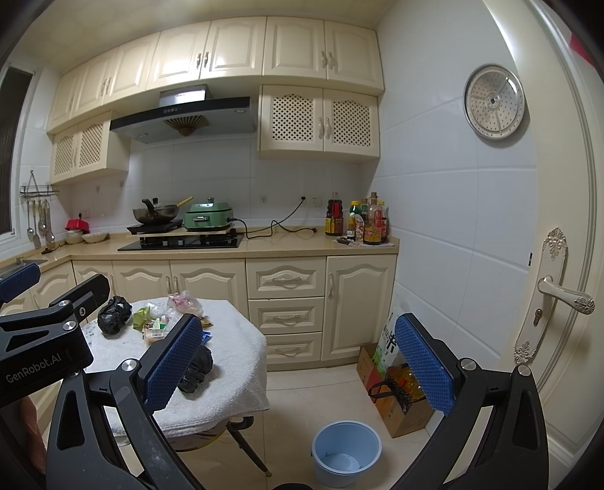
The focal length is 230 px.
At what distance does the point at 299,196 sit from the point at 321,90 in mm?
706

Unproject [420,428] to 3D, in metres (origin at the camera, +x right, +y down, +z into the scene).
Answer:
(0.562, 0.826, 0.693)

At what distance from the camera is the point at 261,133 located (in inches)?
43.45

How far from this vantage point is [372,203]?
1173 millimetres

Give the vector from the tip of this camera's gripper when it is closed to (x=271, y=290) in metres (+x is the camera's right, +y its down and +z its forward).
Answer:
(-0.119, 0.166, 0.934)

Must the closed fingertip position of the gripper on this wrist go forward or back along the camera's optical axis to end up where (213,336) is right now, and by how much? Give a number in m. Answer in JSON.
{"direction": "forward", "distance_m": 0.358}

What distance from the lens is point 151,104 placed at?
40.27 inches

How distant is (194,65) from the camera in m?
0.865

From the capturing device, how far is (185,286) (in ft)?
3.278

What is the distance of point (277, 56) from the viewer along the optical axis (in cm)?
92.7

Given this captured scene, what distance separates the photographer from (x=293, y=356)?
1.171 metres

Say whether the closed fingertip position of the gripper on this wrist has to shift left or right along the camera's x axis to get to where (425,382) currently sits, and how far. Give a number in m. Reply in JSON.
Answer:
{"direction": "right", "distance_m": 0.048}

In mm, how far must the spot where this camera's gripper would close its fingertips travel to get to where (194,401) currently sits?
311

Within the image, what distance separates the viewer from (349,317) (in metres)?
1.156

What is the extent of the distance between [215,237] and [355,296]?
780 mm

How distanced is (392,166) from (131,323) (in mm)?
1302

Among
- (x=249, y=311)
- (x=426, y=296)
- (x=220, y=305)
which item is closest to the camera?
(x=220, y=305)

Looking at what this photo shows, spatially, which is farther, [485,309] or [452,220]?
[452,220]

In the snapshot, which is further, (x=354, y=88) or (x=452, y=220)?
(x=354, y=88)

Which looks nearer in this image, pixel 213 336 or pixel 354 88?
pixel 213 336

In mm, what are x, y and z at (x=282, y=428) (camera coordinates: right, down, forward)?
(-61, 811, 799)

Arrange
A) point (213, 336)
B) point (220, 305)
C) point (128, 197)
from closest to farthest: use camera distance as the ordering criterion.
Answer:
point (213, 336) < point (220, 305) < point (128, 197)

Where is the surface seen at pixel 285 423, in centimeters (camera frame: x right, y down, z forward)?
(-5.0, 80.3, 83.1)

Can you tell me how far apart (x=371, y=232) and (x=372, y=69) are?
3.225 feet

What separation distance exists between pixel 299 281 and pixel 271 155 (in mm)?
762

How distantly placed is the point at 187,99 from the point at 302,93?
0.631 metres

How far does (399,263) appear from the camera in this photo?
1.085 m
